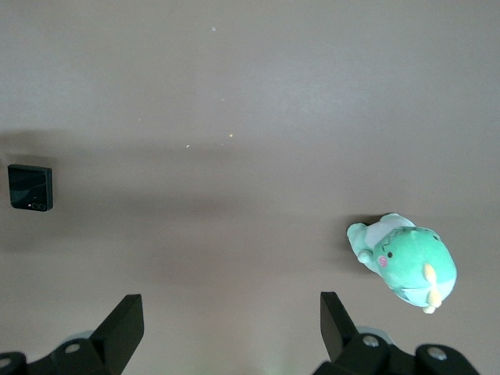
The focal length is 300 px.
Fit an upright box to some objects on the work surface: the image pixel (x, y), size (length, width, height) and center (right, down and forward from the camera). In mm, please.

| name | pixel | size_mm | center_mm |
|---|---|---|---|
| green dinosaur plush toy | [414, 262] | [100, 96, 181] | [235, 95, 481] |

